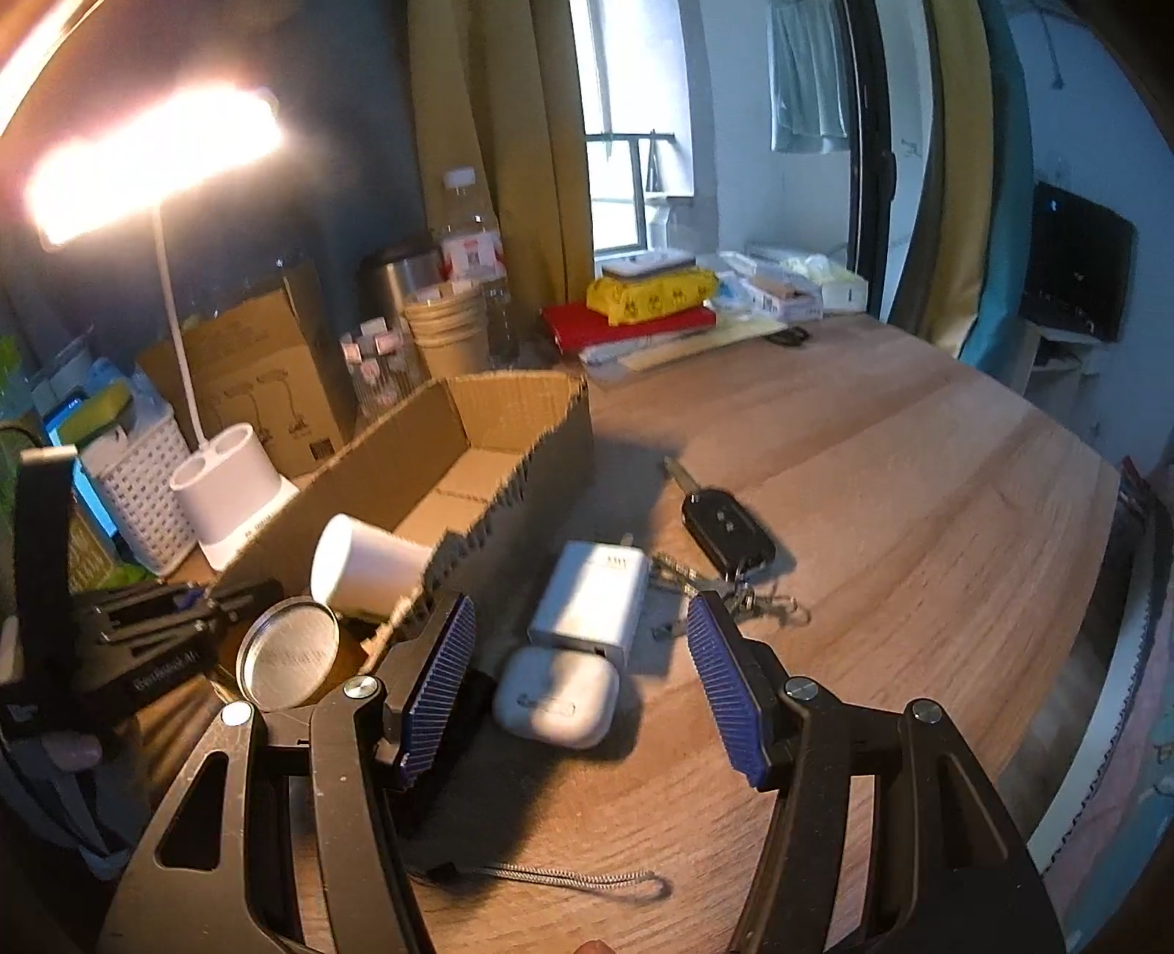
> Is the white power bank at (593, 601) small enough across to fit a 3.2 cm opening? (yes/no)
No
> Straight-line distance, the cardboard box at (266, 365) to the black car key at (723, 528) in cm?
36.7
> In terms of depth, which comes first from the camera: the white power bank at (593, 601) or the can at (295, 654)?
can
